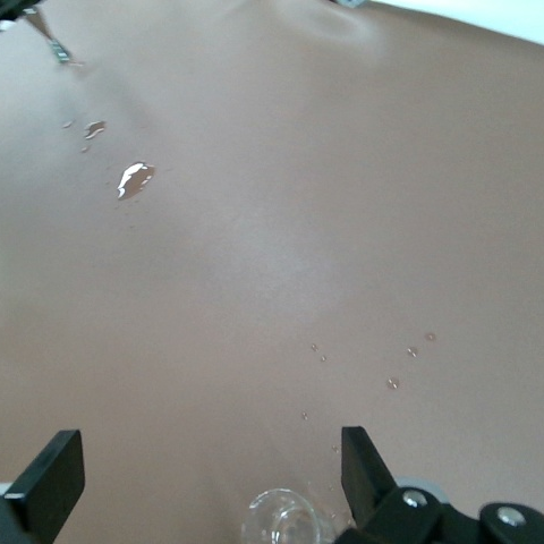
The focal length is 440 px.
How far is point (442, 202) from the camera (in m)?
0.416
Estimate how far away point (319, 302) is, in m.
0.412
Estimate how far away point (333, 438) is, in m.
0.339
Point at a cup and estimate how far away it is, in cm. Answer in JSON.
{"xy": [279, 518], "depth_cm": 32.2}
